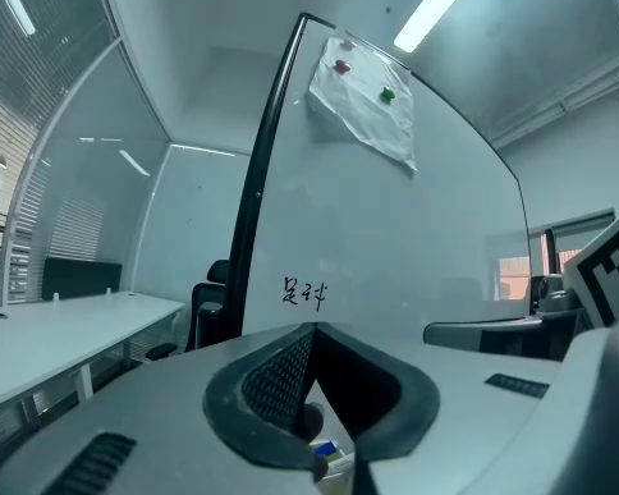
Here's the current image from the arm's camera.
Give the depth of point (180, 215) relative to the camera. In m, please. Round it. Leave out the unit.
1.7
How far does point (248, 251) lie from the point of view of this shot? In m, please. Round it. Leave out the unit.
0.2
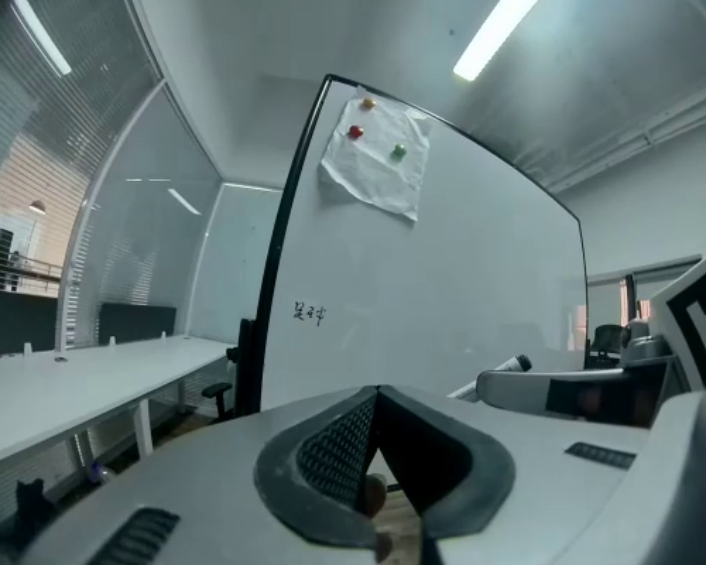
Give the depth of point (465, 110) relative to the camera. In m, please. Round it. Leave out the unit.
1.8
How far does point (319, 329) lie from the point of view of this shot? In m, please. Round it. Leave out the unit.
0.3
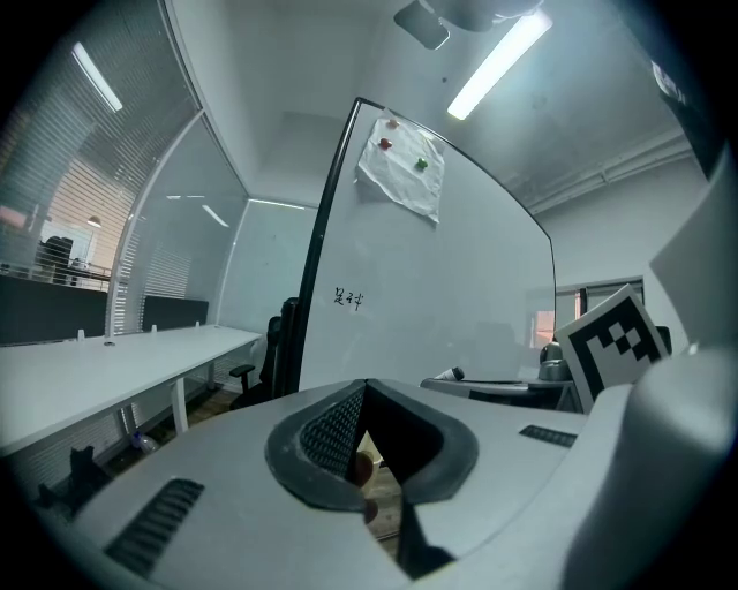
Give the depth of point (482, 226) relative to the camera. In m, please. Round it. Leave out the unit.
0.4
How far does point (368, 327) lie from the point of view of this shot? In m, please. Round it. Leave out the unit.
0.3
